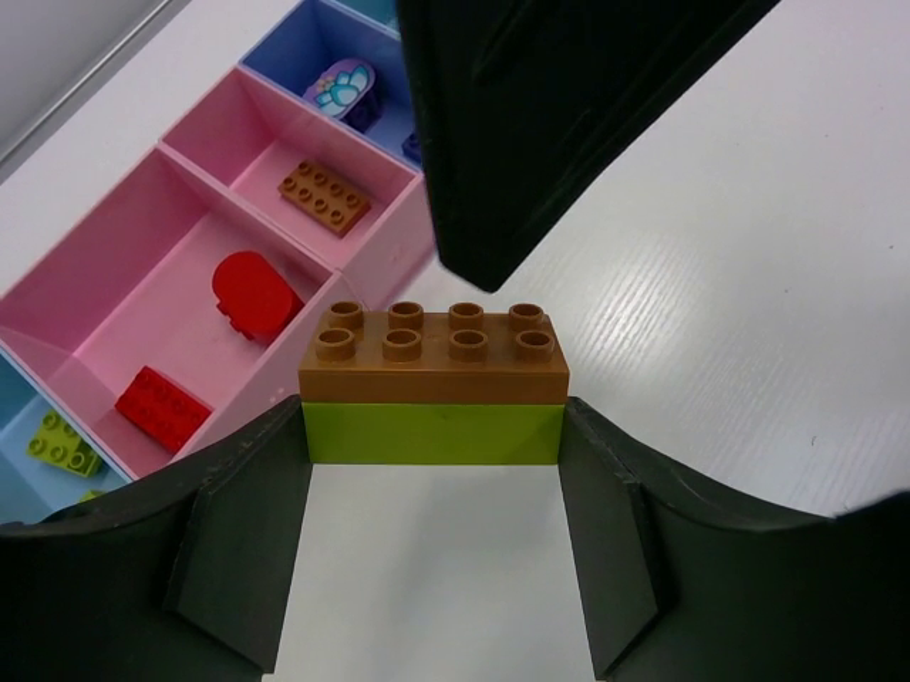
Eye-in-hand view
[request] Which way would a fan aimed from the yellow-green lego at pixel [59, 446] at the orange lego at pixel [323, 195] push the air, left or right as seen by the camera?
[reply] Right.
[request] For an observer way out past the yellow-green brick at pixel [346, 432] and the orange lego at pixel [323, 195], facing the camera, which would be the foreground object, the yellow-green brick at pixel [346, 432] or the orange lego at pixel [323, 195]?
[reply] The orange lego.
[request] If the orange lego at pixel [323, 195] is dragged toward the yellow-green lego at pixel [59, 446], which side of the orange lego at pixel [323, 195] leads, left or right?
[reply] Left.
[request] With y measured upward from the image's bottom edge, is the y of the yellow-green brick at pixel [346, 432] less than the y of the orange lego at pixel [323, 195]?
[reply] Yes.
